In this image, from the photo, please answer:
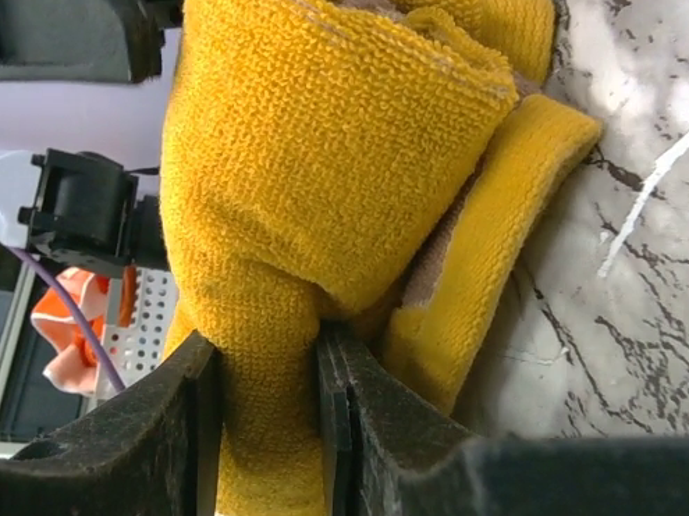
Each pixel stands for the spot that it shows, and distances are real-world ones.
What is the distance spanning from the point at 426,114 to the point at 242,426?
0.251ft

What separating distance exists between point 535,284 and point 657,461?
3.34 inches

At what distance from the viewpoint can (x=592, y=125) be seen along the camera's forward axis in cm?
10.4

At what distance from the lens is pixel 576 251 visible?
0.11 m

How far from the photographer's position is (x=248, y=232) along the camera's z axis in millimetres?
113

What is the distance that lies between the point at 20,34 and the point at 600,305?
13.7 cm

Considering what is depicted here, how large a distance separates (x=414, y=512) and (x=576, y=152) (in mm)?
77

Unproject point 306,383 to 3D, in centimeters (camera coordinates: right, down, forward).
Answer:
(-0.8, 2.7, 13.2)

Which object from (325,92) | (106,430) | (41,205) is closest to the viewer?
(106,430)

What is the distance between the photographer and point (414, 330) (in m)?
0.13

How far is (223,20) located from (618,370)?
8.5 cm

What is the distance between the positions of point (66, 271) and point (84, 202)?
23.0 centimetres

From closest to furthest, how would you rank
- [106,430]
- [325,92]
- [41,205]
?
1. [106,430]
2. [325,92]
3. [41,205]

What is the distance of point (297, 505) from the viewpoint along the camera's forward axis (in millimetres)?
144

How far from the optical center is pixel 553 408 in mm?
107

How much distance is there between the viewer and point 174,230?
12.0 cm

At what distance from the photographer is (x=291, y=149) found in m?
0.10

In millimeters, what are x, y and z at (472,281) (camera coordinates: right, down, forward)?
(23, 4, 114)

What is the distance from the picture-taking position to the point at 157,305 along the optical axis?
27.39 inches

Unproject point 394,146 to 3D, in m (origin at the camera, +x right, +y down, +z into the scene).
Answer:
(0.009, -0.020, 0.107)

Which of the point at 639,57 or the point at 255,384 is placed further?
the point at 255,384

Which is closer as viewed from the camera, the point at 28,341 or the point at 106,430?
the point at 106,430

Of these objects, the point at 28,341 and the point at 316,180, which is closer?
the point at 316,180
